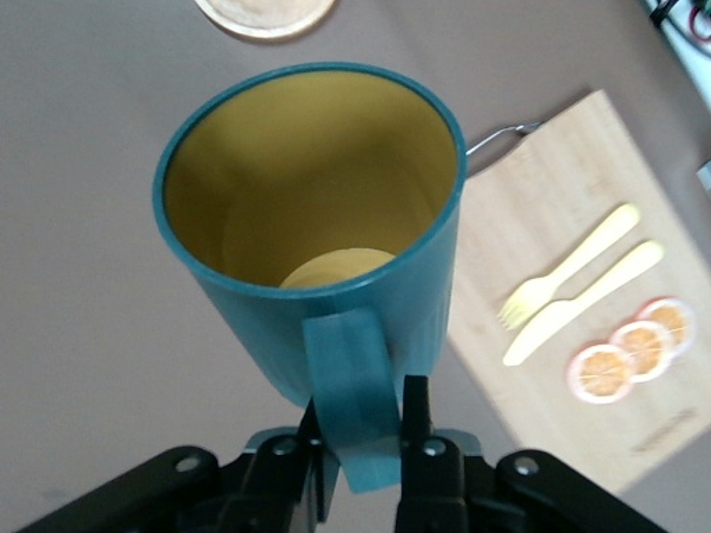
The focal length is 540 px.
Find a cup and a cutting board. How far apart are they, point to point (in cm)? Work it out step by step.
Cup: at (307, 190), depth: about 19.1 cm
Cutting board: at (536, 203), depth: about 48.6 cm
Difference across the image: about 15.2 cm
Depth difference = 48.6 - 19.1 = 29.5 cm
Straight-line distance = sqrt(difference across the image^2 + depth difference^2) = sqrt(15.2^2 + 29.5^2) = 33.2 cm
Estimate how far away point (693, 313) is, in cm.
50.8
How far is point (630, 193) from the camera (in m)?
0.496
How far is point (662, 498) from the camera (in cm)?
52.8
